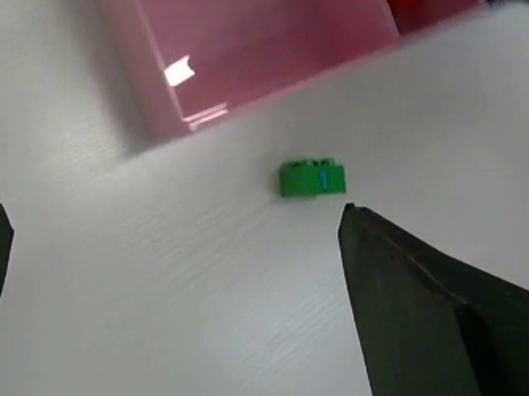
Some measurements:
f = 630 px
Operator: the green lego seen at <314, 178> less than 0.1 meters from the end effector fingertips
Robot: no
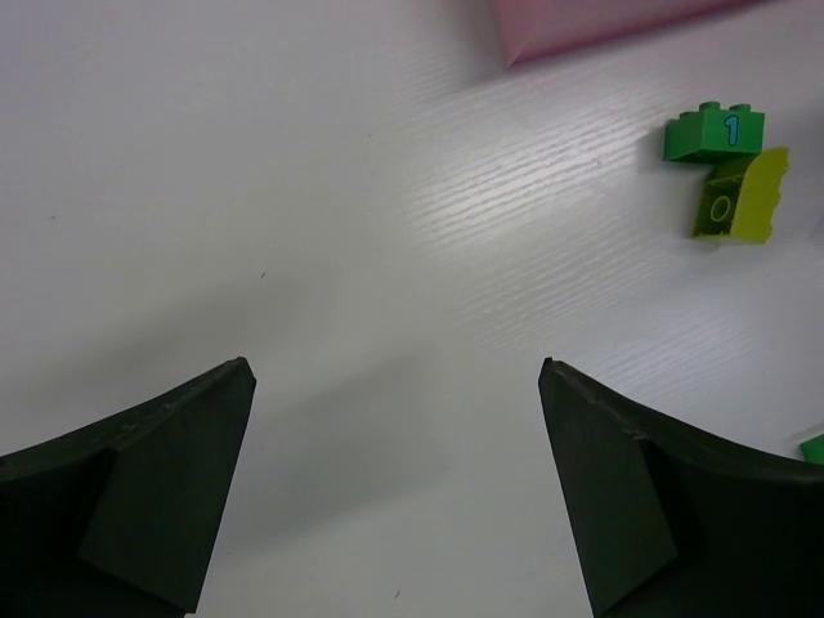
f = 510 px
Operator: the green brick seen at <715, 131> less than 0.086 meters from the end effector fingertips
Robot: no
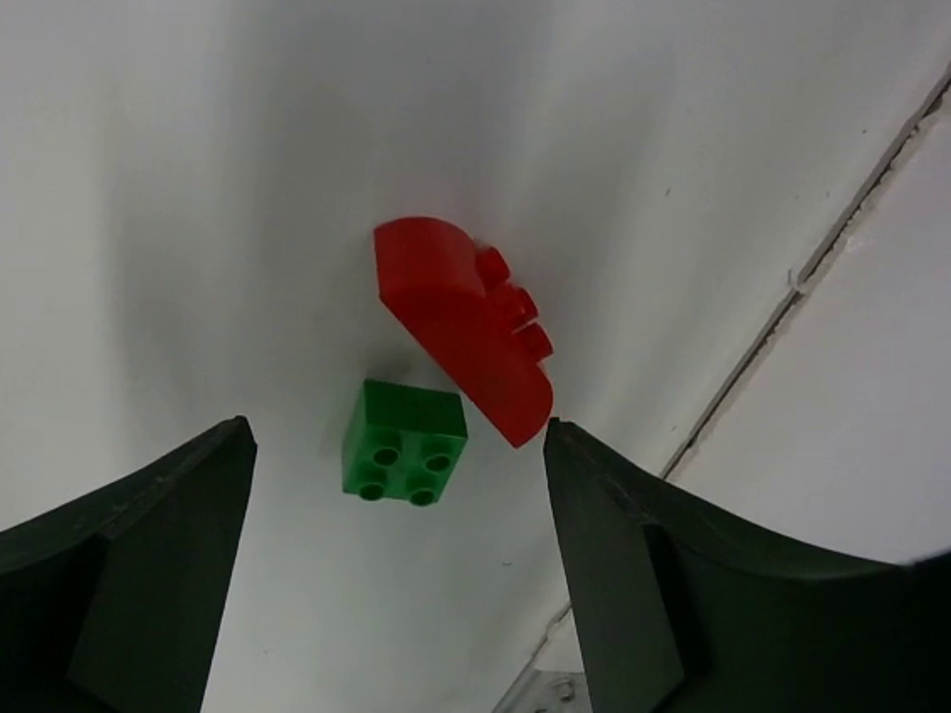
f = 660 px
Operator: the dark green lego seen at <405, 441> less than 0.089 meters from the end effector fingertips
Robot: yes
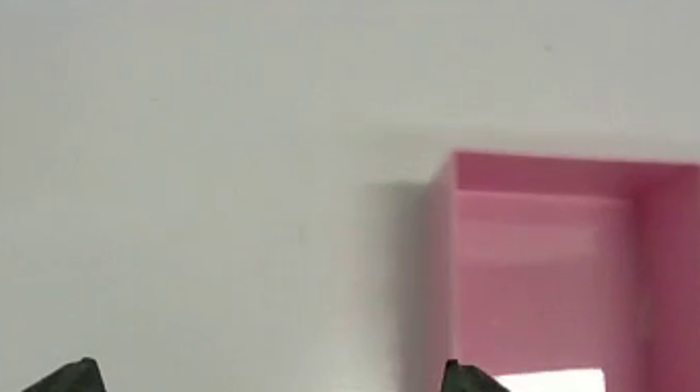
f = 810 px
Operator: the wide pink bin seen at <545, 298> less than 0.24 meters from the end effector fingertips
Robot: no
